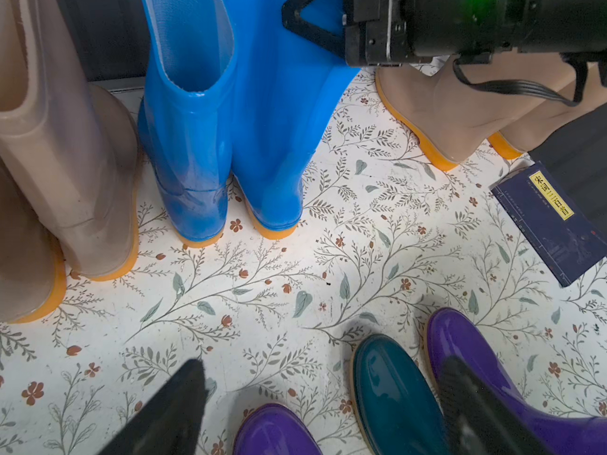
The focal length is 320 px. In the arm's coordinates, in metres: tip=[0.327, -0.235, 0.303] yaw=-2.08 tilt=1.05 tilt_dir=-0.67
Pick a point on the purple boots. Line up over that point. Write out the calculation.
Purple boots: at (280, 443)
Spot straight below the gripper: (245, 395)
Offset right in the picture ≈ 0.033 m
Offset up in the picture ≈ -0.036 m
Picture right, in the arm's axes = (cos(yaw), sin(yaw)) = (cos(-2.08), sin(-2.08)) = (-0.487, -0.873)
Picture up, in the arm's axes = (-sin(yaw), cos(yaw)) = (0.873, -0.487)
Move = offset right × picture right + offset up × picture up = 0.033 × (-0.487, -0.873) + (-0.036) × (0.873, -0.487) = (-0.047, -0.011) m
Target = tip + move = (0.327, -0.235) + (-0.047, -0.011) = (0.280, -0.246) m
Length of the move = √((-0.047)² + (-0.011)²) = 0.048 m
Lined up to begin with (within 0.02 m)? 0.048 ≥ 0.02, so no
